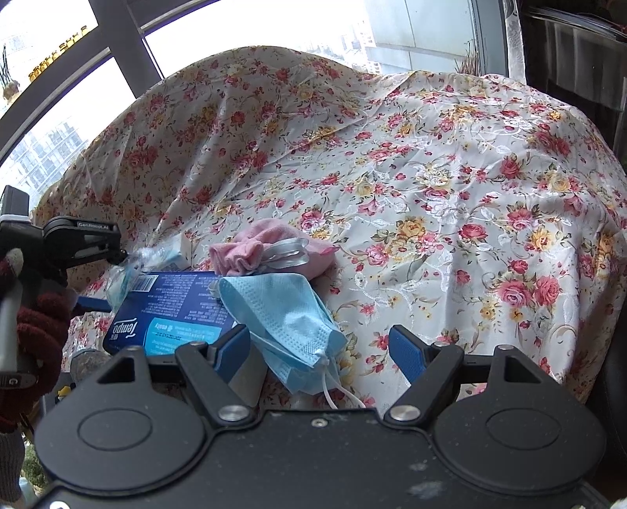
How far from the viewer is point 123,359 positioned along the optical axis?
72 mm

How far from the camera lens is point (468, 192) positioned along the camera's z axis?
0.879 ft

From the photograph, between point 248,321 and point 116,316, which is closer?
point 248,321

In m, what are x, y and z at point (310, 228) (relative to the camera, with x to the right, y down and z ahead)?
(-0.011, -0.031, 0.301)

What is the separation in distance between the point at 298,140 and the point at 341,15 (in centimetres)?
76.2

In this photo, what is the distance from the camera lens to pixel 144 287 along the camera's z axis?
0.768 feet

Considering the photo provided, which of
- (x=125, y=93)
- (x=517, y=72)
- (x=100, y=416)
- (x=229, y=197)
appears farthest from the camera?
(x=125, y=93)

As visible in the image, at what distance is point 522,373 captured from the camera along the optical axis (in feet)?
0.224

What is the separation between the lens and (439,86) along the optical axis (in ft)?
1.211

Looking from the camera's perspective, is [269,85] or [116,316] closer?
[116,316]

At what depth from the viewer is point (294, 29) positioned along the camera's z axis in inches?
24.81

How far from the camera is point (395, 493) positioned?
0.035m

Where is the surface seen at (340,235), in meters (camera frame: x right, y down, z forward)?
(0.018, -0.022, 0.283)

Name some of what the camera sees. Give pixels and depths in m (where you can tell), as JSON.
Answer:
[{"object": "blue face mask", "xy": [278, 313], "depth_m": 0.172}, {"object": "dark blue tissue pack", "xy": [172, 313], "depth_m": 0.201}, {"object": "dark red glove", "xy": [39, 325]}, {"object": "pink cloth pouch", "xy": [266, 251], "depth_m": 0.192}]

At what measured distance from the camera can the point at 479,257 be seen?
0.717 ft

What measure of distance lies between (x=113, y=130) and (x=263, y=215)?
312mm

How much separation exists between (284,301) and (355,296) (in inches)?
2.94

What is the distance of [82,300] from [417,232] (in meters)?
0.353
